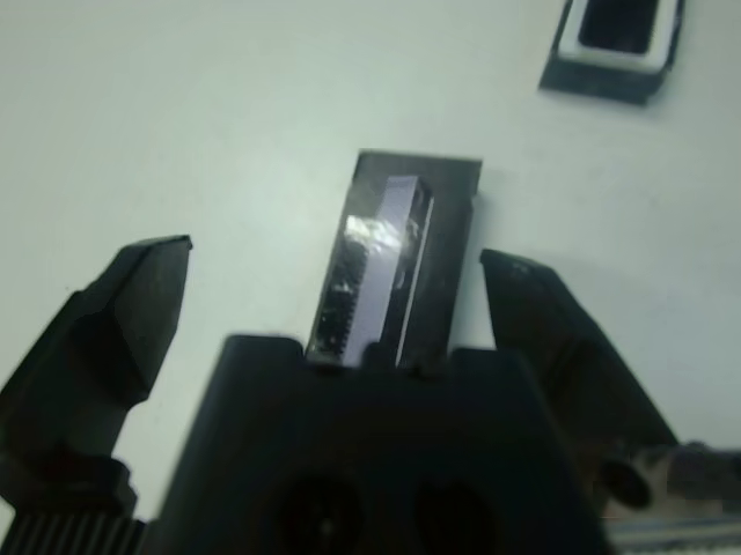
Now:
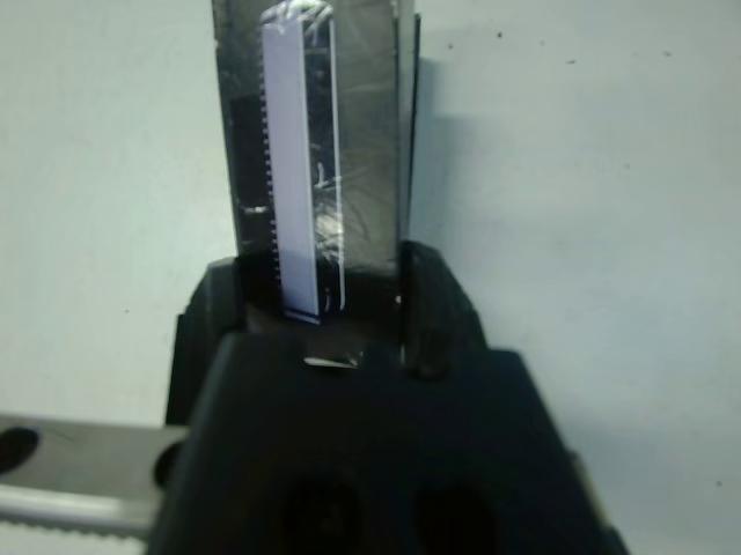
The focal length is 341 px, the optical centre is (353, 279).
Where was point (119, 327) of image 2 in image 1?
[379, 100]
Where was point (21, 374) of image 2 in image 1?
[285, 122]
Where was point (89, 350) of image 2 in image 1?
[349, 113]
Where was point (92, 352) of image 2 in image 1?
[351, 114]
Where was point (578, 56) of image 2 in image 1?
out of view
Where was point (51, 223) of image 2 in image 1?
[336, 22]
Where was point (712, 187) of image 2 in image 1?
out of view
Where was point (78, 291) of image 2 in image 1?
[349, 71]
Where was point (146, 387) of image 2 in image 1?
[392, 145]
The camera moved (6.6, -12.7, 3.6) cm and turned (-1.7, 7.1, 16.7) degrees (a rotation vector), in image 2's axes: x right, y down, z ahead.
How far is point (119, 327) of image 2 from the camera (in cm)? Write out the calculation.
Match in image 1: (379, 100)
Lens distortion: small
Without the rotation = (379, 100) rotated by (1.7, -7.1, -16.7) degrees = (282, 92)
Shift in y = 92 − 327 = -235 px
Pixels from centre = 92 − 279 = -187 px
Depth = (focal length × move down − pixels from centre × move ahead) / shift = (341 × (-12.7) − (-187) × 3.6) / (-235) = (-4330.7 − (-673.2)) / (-235) = -3657.5 / (-235) = 15.6 cm
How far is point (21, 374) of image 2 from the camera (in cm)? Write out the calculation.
Match in image 1: (285, 122)
Lens distortion: too large to triangulate
Depth by eye ≈ 15.9 cm
